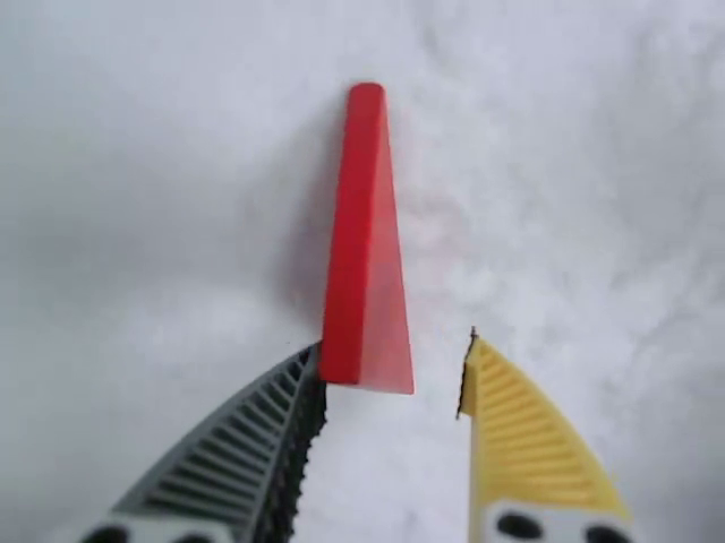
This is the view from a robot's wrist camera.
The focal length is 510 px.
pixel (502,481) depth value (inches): 3
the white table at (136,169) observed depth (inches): 5
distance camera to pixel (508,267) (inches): 6
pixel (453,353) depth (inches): 6
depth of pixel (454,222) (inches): 5
